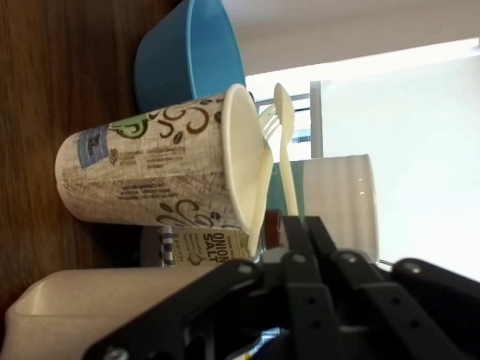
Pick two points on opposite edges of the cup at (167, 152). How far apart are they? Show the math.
Actual span: about 13.0 cm
Edge pixels: (62, 145), (265, 160)
Span in the image = sqrt((265 - 62)^2 + (160 - 145)^2) = 204 px
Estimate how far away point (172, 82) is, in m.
0.300
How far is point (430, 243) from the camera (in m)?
1.139
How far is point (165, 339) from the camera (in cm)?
9.0
